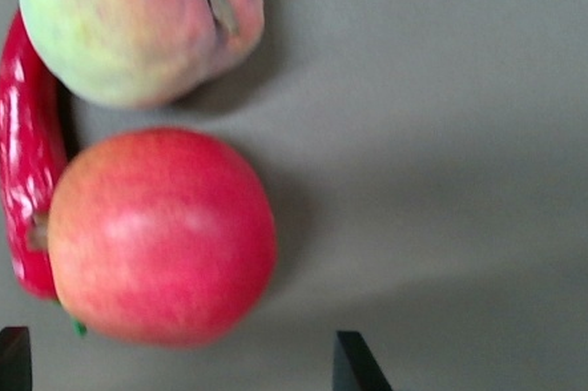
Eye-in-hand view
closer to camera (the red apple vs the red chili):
red apple
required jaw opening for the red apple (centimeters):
7
